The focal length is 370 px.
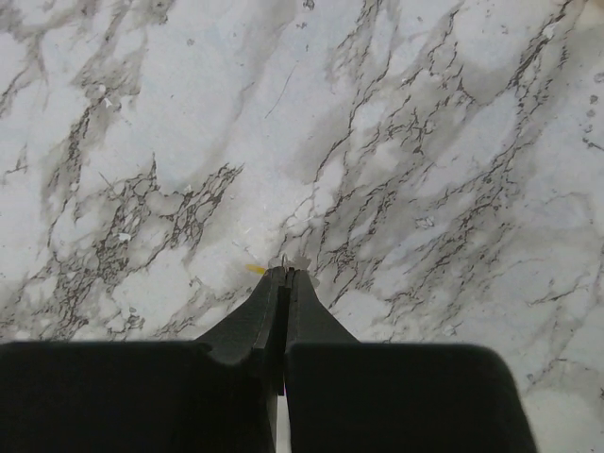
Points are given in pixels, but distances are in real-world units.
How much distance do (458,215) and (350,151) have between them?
2.91 inches

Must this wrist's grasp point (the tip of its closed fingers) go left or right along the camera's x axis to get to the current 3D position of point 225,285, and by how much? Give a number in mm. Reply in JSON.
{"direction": "left", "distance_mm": 45}

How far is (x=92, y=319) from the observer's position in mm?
253

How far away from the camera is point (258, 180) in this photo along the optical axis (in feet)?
0.75

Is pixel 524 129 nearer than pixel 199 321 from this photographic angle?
Yes

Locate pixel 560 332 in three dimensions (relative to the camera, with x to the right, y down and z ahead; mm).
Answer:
(152, 61, 219)

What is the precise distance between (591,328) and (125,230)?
0.967 feet

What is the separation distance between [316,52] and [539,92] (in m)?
0.13

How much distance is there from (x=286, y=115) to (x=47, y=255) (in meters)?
0.19

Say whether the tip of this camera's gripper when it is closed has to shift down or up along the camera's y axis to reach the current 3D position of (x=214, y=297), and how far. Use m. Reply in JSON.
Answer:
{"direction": "down", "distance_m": 0.025}

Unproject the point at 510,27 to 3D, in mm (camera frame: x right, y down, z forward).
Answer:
(113, -112, 202)

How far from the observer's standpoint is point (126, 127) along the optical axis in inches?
9.20

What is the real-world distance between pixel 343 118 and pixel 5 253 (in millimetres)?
248

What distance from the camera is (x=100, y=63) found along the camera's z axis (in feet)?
0.76

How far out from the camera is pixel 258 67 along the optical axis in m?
0.22

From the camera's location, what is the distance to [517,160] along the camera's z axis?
21.0cm

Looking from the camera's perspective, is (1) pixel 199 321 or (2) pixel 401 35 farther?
(1) pixel 199 321

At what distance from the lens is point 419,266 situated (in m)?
0.22

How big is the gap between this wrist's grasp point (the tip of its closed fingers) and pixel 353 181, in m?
0.09

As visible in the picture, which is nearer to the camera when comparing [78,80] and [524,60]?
[524,60]

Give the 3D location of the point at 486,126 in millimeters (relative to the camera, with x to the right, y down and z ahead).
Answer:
(104, -59, 210)

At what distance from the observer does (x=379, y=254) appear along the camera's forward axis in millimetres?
225

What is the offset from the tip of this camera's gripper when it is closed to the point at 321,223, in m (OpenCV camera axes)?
(0.017, -0.024, 0.078)

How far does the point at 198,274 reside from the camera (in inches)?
9.45

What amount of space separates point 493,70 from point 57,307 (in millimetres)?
317
